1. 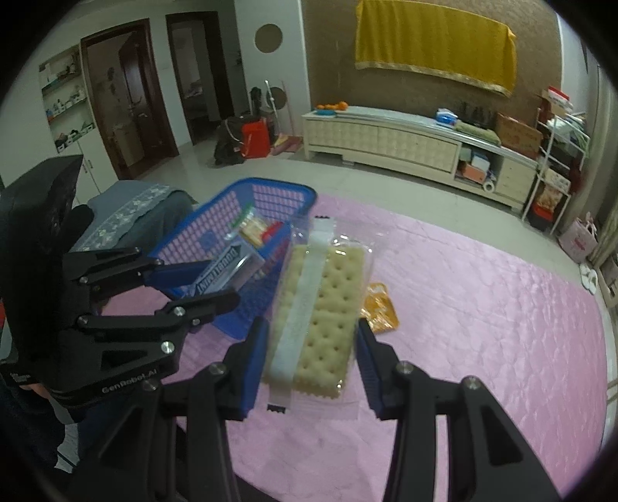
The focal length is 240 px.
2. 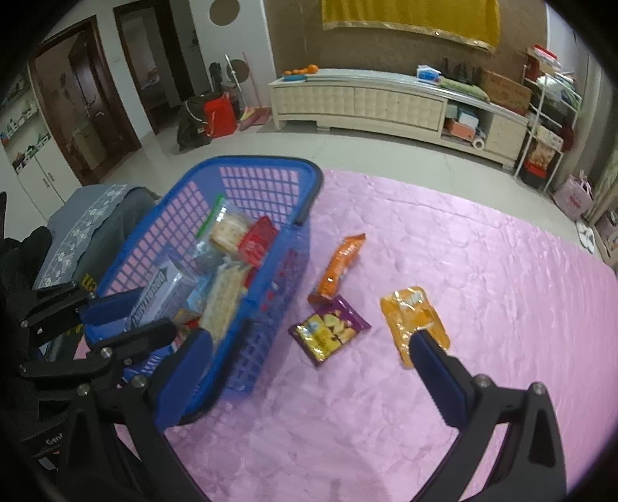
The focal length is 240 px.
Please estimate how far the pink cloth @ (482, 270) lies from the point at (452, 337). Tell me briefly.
About 11.9 cm.

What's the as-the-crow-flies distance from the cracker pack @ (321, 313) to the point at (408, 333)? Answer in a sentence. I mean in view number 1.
I get 26.2 cm.

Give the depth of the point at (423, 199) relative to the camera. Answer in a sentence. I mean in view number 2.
The depth is 36.1 cm.

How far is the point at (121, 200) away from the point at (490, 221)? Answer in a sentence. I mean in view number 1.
My estimate is 194.2 cm.

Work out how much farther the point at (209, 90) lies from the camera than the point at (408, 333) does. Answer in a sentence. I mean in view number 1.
That's about 235.4 cm.

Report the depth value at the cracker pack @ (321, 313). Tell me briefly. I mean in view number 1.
11.1 cm, roughly.

